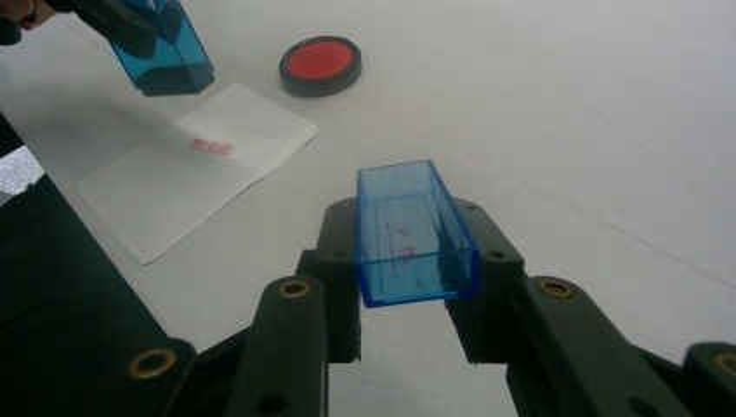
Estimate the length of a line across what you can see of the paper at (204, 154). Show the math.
Physical span ≈ 14.5 cm
Opposite edges: (110, 226), (274, 103)
Span in the image = √((274 − 110)² + (226 − 103)²) = 205 px
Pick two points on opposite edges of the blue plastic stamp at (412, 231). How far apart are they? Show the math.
Physical span ≈ 2.4 cm
Opposite edges: (358, 238), (467, 226)
Span in the image = √((467 − 358)² + (238 − 226)²) = 110 px
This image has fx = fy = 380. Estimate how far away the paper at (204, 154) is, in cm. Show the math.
Depth = focal length × physical span ÷ span in the image = 380 × 14.5 ÷ 205 = 26.9 cm
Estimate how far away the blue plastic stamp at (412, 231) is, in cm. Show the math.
Depth = focal length × physical span ÷ span in the image = 380 × 2.4 ÷ 110 = 8.3 cm
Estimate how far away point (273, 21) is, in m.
0.382
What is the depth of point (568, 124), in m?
0.255
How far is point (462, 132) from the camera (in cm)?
26.1
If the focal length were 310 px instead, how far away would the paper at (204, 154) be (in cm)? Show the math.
Depth = focal length × physical span ÷ span in the image = 310 × 14.5 ÷ 205 = 21.9 cm
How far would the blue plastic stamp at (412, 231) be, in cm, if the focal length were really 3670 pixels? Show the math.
Depth = focal length × physical span ÷ span in the image = 3670 × 2.4 ÷ 110 = 80.1 cm
